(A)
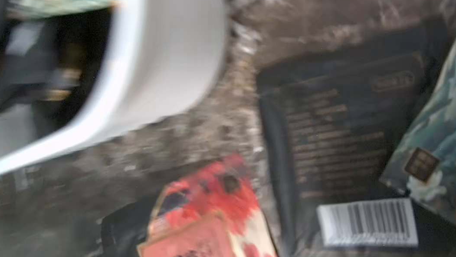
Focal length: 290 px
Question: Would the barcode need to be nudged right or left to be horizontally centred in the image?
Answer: left

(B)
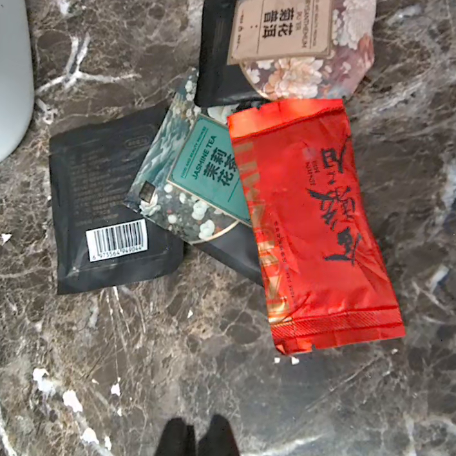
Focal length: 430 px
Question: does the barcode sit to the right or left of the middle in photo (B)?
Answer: left

